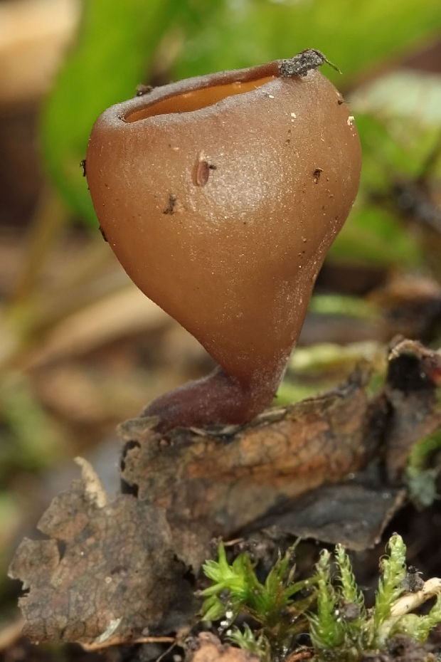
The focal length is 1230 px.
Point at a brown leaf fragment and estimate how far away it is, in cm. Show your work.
Position in the image: (245, 464)
Endpoints: (139, 496), (367, 423)
Apparent span = sqrt((367 - 139)^2 + (496 - 423)^2) = 239 px
Actual span: about 1.4 cm
Depth = focal length * actual span / apparent span = 1230 * 1.4 / 239 = 7.2 cm
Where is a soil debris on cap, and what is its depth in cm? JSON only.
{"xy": [304, 63], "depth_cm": 6.1}
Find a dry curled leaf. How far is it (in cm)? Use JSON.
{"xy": [100, 571], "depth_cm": 6.8}
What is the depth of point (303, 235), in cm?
6.0
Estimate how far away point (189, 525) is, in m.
0.071
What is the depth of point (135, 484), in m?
0.070
